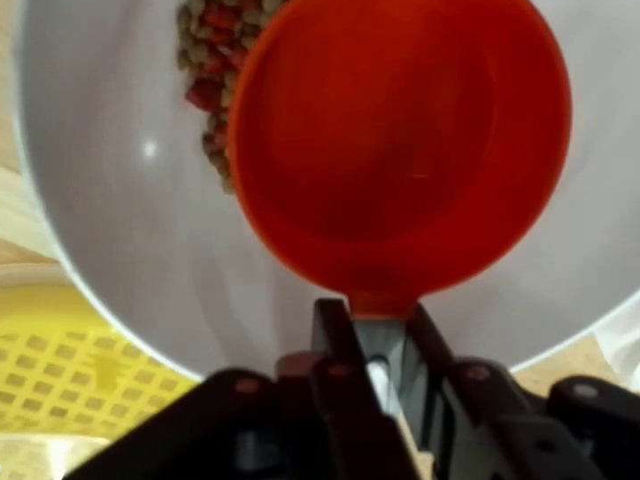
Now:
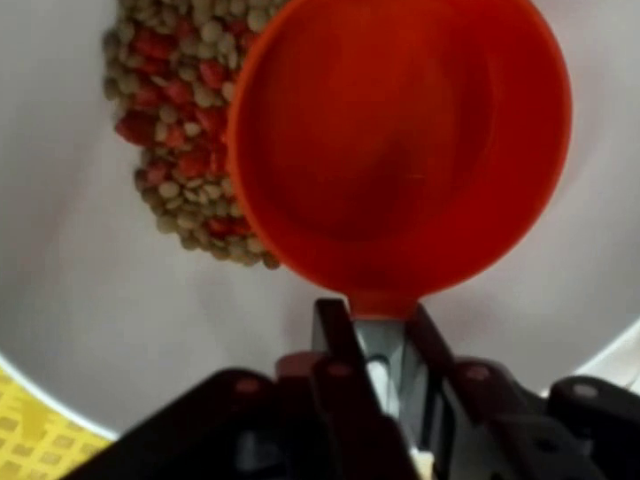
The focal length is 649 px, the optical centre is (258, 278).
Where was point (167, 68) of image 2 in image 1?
[232, 38]
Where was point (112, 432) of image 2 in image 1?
[188, 372]
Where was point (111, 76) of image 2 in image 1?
[183, 47]
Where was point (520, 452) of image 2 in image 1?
on the gripper
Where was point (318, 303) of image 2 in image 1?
on the gripper
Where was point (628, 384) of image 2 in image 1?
out of view
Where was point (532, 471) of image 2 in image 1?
on the gripper
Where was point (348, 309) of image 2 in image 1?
on the gripper
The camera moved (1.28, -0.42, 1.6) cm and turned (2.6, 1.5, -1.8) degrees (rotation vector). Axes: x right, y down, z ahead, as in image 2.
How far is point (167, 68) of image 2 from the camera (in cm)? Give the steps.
Match in image 1: (232, 38)
Lens distortion: small
Corrected for the turn = (232, 38) rotated by (-2.6, -1.5, 1.8) degrees = (222, 70)
Parallax in x = 222 − 167 = 55 px
Pixels from centre = 222 − 258 = -36 px
Depth = (focal length × move right − pixels from centre × move ahead) / parallax = (649 × 1.28 − (-36) × 1.6) / 55 = (830.72 − (-57.6)) / 55 = 888.32 / 55 = 16.2 cm
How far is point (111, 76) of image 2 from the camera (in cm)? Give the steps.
Match in image 1: (183, 47)
Lens distortion: small
Corrected for the turn = (183, 47) rotated by (-2.6, -1.5, 1.8) degrees = (174, 77)
Parallax in x = 174 − 111 = 63 px
Pixels from centre = 174 − 258 = -84 px
Depth = (focal length × move right − pixels from centre × move ahead) / parallax = (649 × 1.28 − (-84) × 1.6) / 63 = (830.72 − (-134.4)) / 63 = 965.12 / 63 = 15.3 cm
